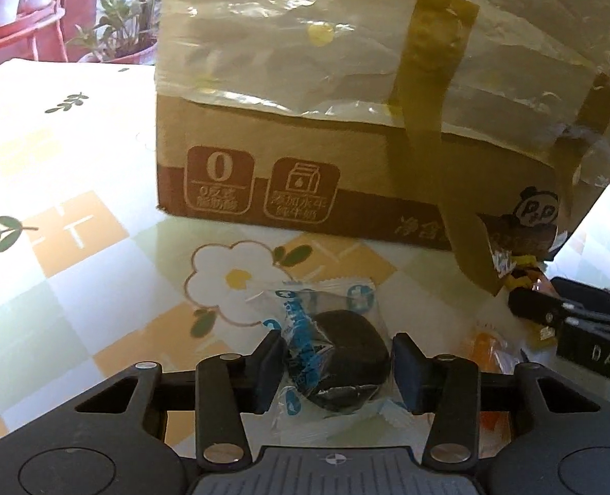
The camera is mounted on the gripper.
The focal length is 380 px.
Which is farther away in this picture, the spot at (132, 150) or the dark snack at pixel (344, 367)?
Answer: The spot at (132, 150).
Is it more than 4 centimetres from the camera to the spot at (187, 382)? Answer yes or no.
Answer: Yes.
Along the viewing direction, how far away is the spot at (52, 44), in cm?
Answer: 72.9 centimetres.
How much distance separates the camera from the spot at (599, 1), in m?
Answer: 0.115 metres.
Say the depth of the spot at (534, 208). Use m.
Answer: 0.216 metres.
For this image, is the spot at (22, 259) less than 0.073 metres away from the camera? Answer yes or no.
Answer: No.
